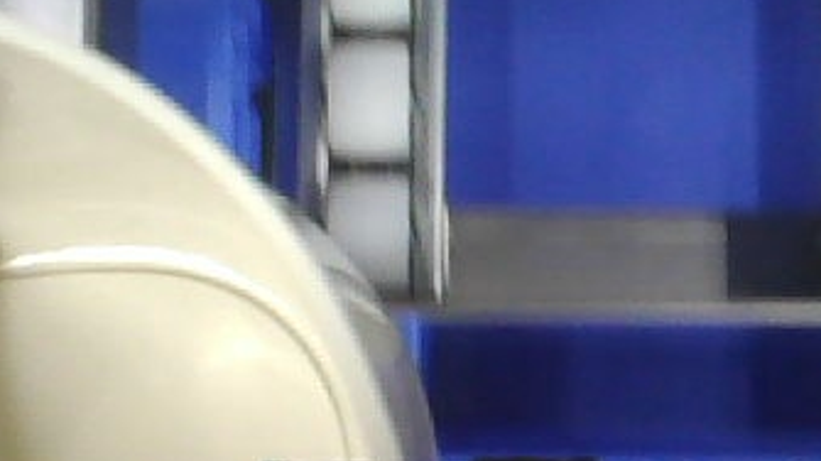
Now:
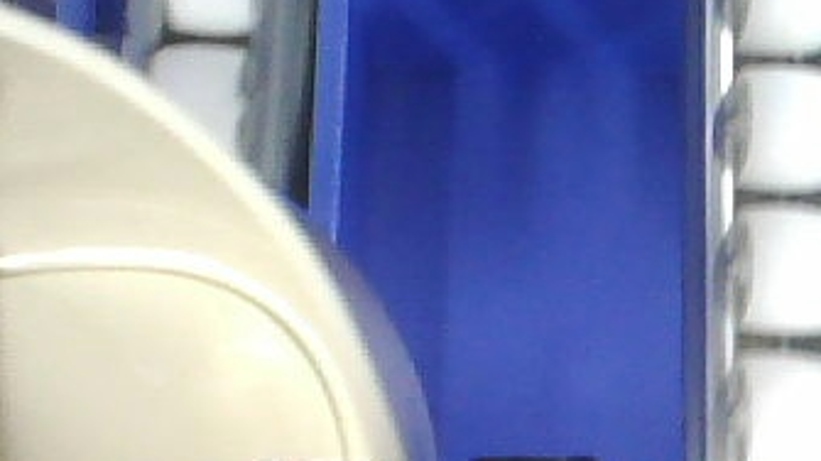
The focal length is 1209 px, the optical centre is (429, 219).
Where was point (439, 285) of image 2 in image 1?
[509, 25]
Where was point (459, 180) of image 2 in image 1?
out of view
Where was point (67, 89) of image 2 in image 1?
on the gripper
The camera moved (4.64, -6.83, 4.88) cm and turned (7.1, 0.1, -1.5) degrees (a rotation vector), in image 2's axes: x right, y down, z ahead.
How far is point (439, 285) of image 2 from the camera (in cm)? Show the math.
Same point in image 1: (509, 25)
Lens distortion: small
Corrected for the turn = (509, 25) rotated by (-7.1, -0.1, 1.5) degrees = (509, 179)
Parallax in y = 179 − 285 = -106 px
Pixels from centre = 179 − 219 = -40 px
Depth = (focal length × move down − pixels from centre × move ahead) ÷ parallax = (1209 × (-6.83) − (-40) × 4.88) ÷ (-106) = (-8257.47 − (-195.2)) ÷ (-106) = -8062.27 ÷ (-106) = 76.1 cm
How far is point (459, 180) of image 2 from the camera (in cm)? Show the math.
Same point in image 1: out of view, so can't triangulate
Depth by eye ≈ 80.6 cm
